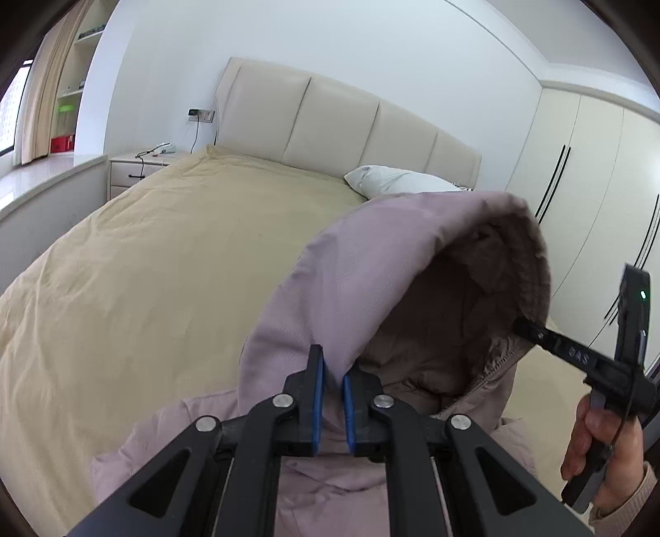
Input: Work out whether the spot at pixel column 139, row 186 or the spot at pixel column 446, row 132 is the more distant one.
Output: the spot at pixel column 446, row 132
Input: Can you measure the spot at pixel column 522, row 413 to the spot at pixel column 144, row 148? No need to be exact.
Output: 1985 mm
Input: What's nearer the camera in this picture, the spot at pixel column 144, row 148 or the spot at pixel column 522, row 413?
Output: the spot at pixel column 522, row 413
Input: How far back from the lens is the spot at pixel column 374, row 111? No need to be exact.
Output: 1157 mm
